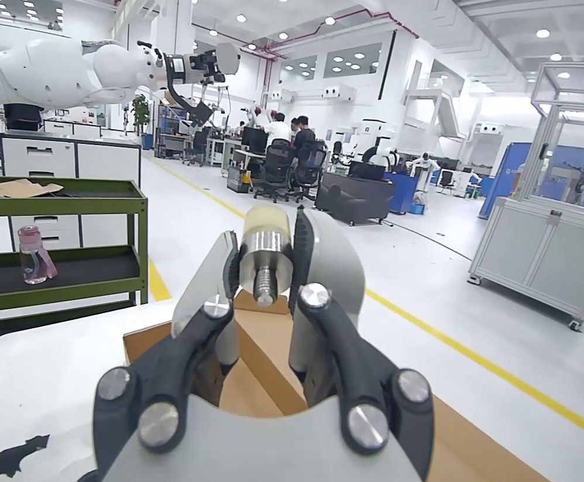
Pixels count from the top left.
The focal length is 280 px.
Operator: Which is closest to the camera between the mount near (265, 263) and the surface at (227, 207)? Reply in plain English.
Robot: The mount near (265, 263), I think.
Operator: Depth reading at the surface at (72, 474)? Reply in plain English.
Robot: Around 340 millimeters.
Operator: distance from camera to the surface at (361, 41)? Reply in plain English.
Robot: 5632 millimeters or so.
